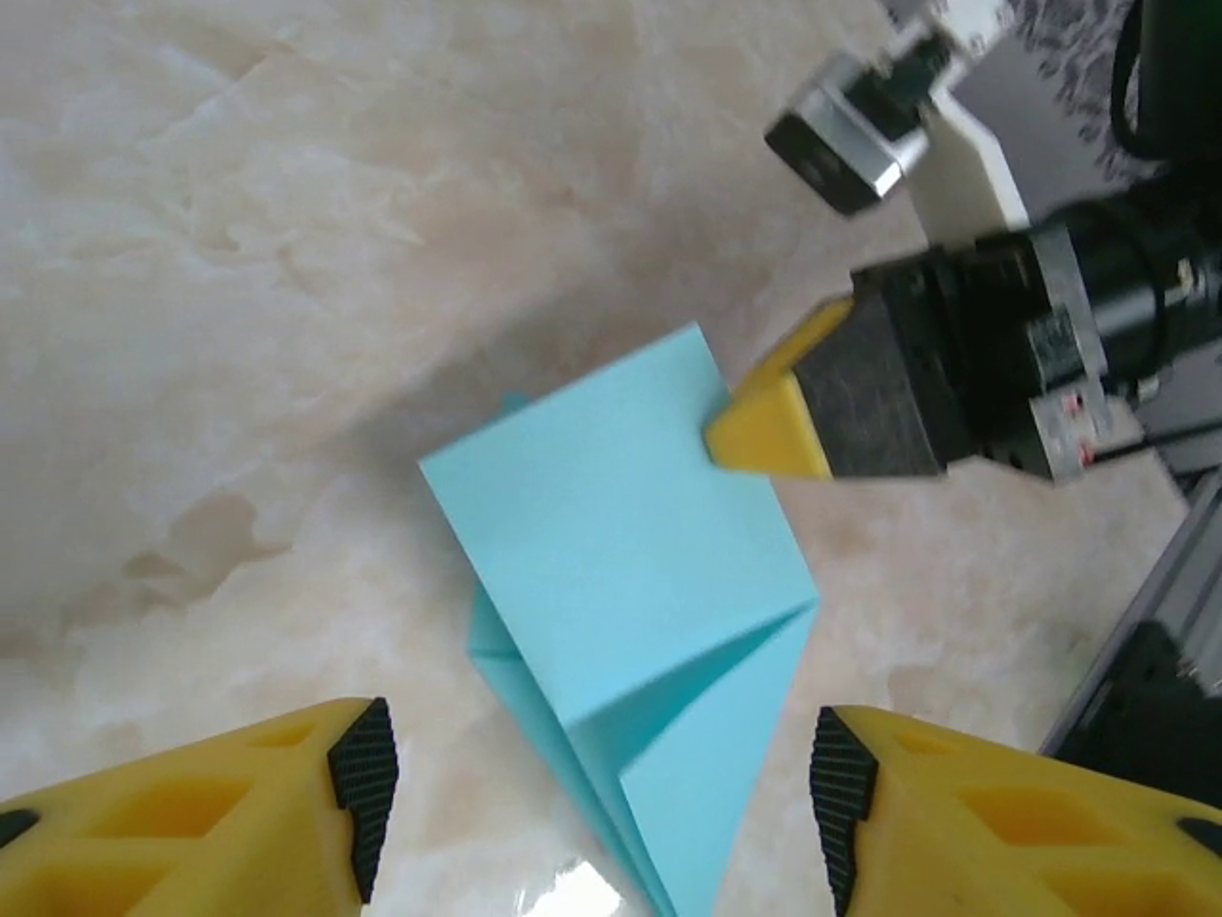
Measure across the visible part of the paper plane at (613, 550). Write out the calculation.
Actual span ≈ 15.6 cm
Edge pixels: (544, 399), (738, 822)
Apparent span = √((738 − 544)² + (822 − 399)²) = 465 px
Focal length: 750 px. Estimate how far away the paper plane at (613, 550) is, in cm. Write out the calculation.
Depth = focal length × actual span / apparent span = 750 × 15.6 / 465 = 25.2 cm
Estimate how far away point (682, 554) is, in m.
0.245
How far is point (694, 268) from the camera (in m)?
0.377
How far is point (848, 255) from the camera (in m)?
0.445
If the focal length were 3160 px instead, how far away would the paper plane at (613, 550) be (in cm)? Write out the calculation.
Depth = focal length × actual span / apparent span = 3160 × 15.6 / 465 = 106.0 cm
